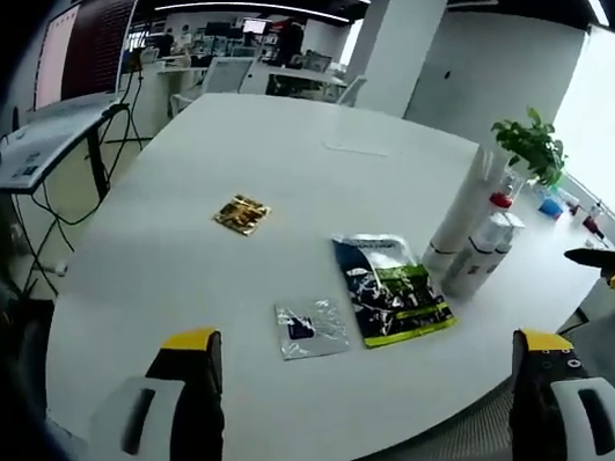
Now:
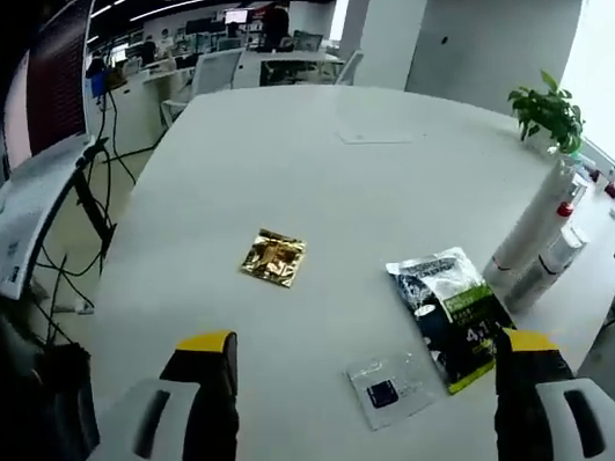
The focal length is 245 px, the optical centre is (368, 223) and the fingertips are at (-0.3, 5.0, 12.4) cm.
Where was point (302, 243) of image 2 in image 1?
[266, 208]
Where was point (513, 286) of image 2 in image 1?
[448, 268]
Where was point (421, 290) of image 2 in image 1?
[357, 256]
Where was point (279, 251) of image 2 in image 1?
[246, 210]
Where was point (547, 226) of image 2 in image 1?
[480, 212]
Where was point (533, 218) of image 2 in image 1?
[463, 202]
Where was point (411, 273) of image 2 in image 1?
[351, 243]
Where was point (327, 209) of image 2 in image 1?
[295, 189]
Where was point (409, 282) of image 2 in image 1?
[347, 249]
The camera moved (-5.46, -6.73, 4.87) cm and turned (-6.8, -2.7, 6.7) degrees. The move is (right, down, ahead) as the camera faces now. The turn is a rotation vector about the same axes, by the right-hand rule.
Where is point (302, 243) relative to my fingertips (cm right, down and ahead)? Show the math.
In image 1: (266, 208)
Lens distortion: small
Without the rotation = (266, 208) rotated by (6.8, 2.7, -6.7) degrees = (275, 190)
Parallax in y = 190 - 243 = -53 px
Pixels from centre = 190 - 223 = -33 px
Depth = (focal length * move down - pixels from centre * move ahead) / parallax = (245 * (-6.73) - (-33) * 4.87) / (-53) = (-1648.85 - (-160.71)) / (-53) = -1488.14 / (-53) = 28.1 cm
Right of the camera ≈ -7.7 cm
Down from the camera ≈ 2.4 cm
Offset = (right, down, depth) - fingertips = (-7.7, 2.4, 28.1) - (-0.3, 5.0, 12.4) = (-7.4, -2.6, 15.7) cm
If I closed now, would that point be between the fingertips? no
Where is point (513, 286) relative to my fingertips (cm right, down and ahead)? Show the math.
In image 1: (448, 268)
Lens distortion: too large to triangulate
Depth ≈ 25.1 cm
Right of the camera ≈ 17.5 cm
Down from the camera ≈ 7.7 cm
Offset = (right, down, depth) - fingertips = (17.5, 7.7, 25.1) - (-0.3, 5.0, 12.4) = (17.8, 2.7, 12.7) cm
If I closed now, would that point be between the fingertips? no
